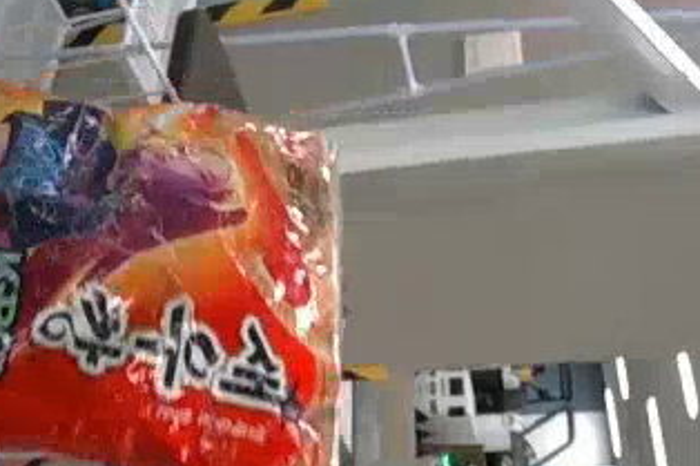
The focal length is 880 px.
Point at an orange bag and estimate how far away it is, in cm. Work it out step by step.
Pixel: (3, 268)
Opposite edges: (18, 447), (44, 97)
Span in the image = √((44 − 18)² + (447 − 97)²) = 351 px
Actual span ≈ 12.0 cm
Depth = focal length × actual span / span in the image = 880 × 12.0 / 351 = 30.1 cm
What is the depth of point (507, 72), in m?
1.752
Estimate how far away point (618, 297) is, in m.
1.985
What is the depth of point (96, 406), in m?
0.278
